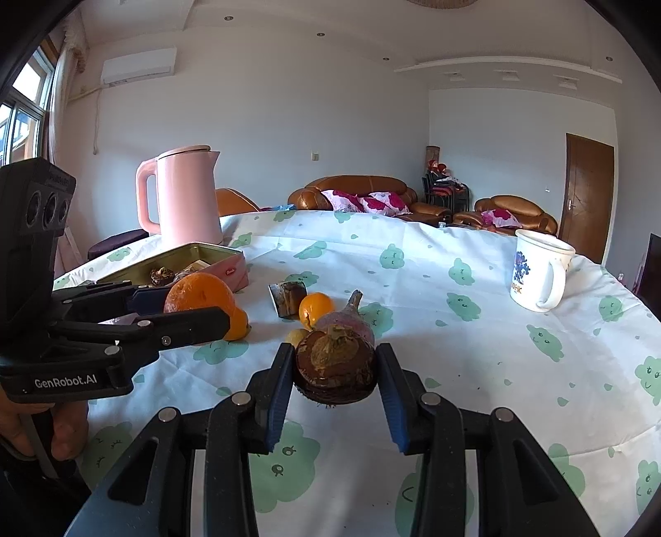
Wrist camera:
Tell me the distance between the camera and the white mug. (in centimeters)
That's 24.0 centimetres.

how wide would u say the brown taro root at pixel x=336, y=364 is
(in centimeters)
3.4 centimetres or so.

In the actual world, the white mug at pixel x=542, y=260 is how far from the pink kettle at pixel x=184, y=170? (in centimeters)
59.7 centimetres

